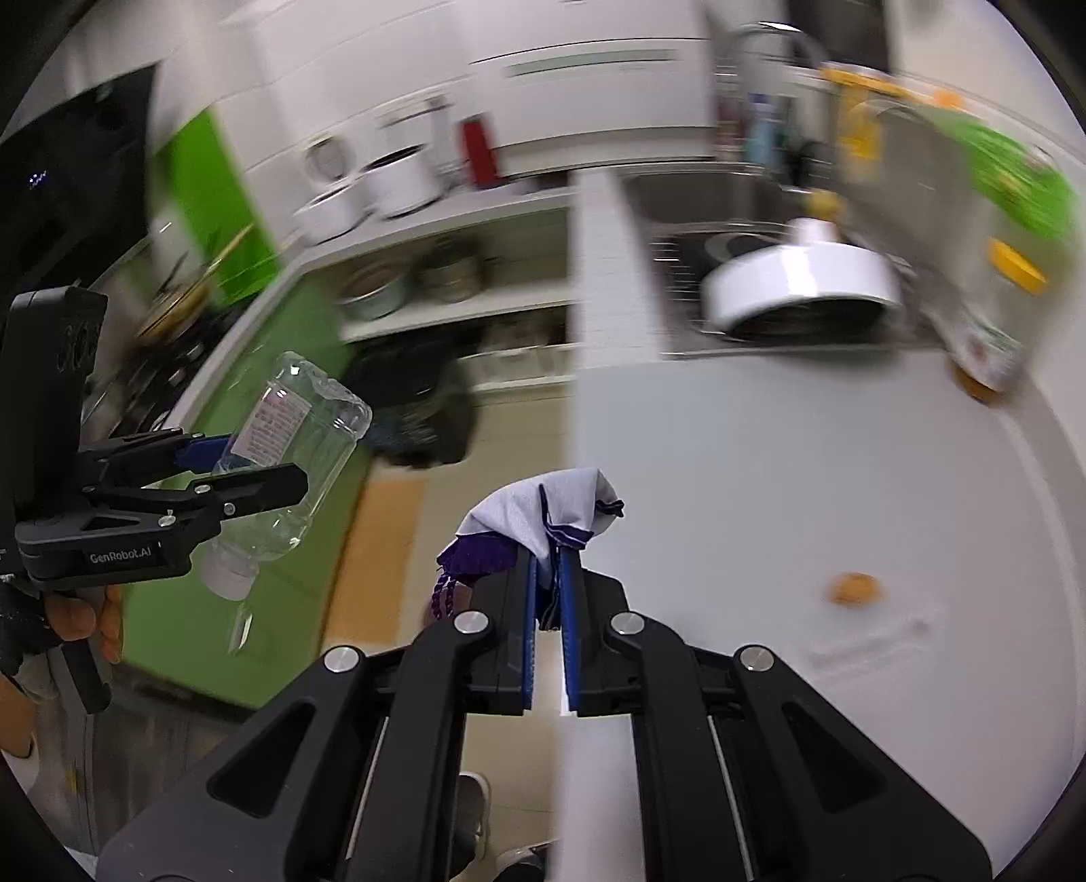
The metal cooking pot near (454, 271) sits 1.285 m from the camera.
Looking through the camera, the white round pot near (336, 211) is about 1.106 m away.
